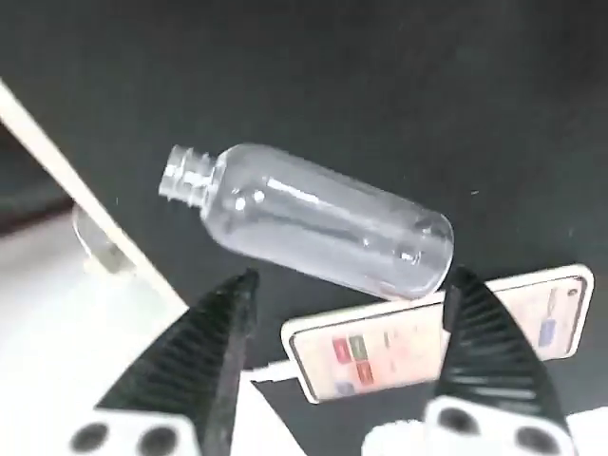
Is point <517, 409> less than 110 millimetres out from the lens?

Yes

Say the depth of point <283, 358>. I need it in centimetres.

26.1 centimetres

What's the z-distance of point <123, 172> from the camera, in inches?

6.9 inches

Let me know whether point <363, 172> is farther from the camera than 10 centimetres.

Yes

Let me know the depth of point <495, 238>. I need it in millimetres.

219 millimetres

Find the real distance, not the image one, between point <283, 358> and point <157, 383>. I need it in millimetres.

181 millimetres

